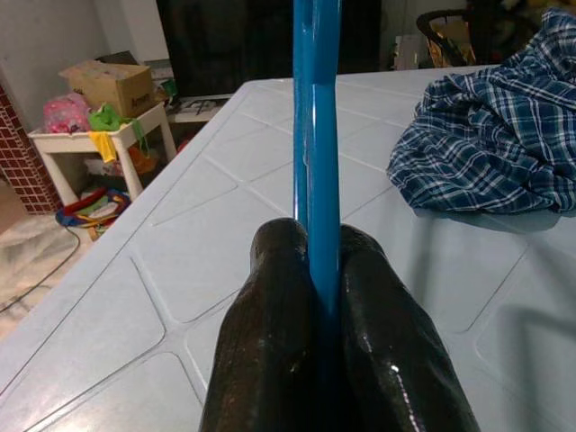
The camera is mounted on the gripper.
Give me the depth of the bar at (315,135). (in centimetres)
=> 8
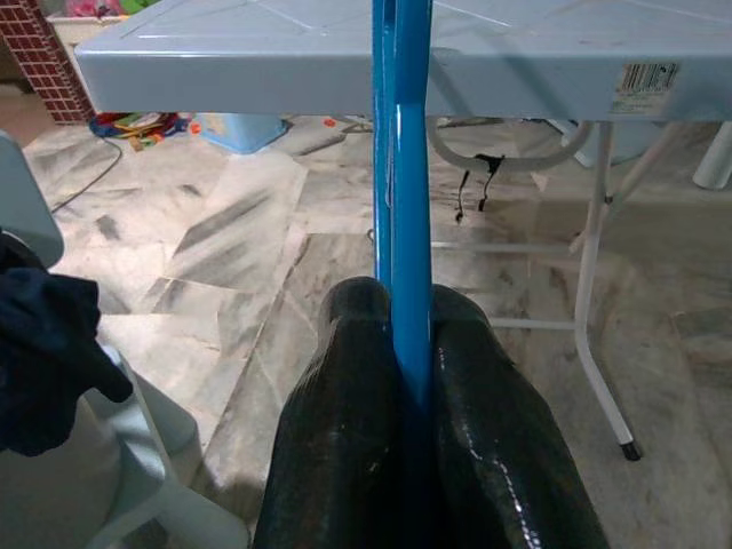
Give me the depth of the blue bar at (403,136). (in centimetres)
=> 8
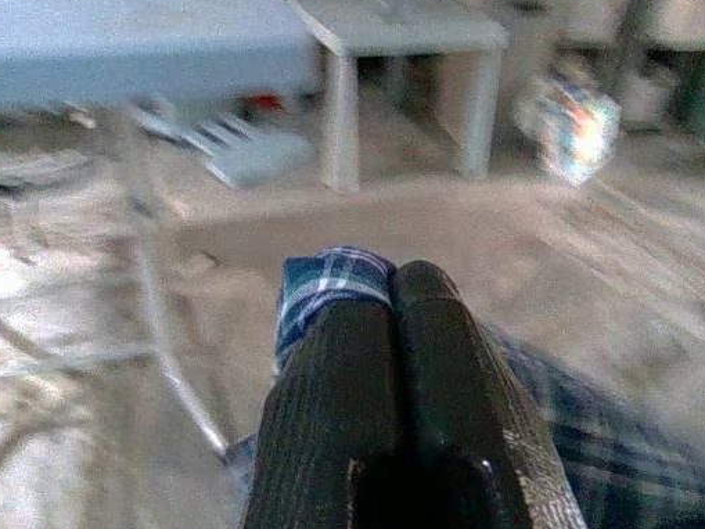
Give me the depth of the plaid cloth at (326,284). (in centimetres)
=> 9
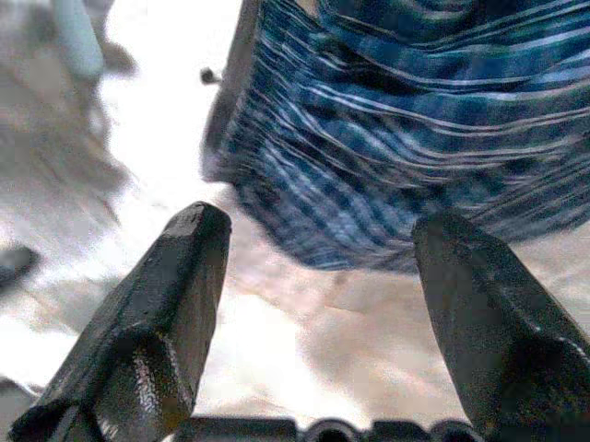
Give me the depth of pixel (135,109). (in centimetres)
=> 85
